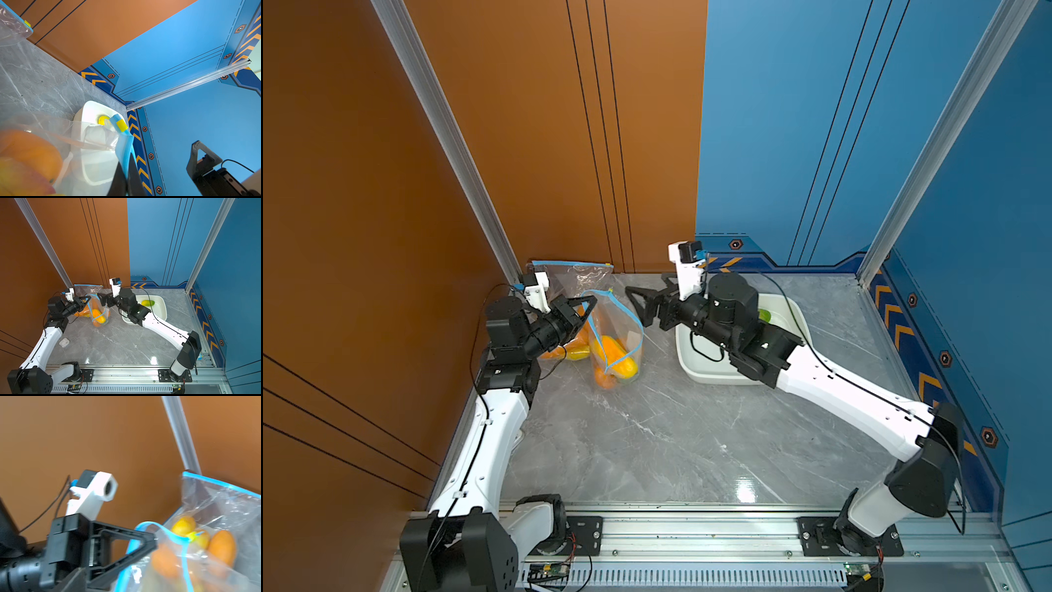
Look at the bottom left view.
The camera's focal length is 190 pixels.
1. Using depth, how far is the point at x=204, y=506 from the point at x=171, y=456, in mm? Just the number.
270
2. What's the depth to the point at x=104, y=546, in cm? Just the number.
24.7
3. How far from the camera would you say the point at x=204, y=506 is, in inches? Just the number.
20.8
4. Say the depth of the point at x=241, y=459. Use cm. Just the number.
55.4
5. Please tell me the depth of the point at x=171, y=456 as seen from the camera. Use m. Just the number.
0.726
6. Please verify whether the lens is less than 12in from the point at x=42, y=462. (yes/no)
no
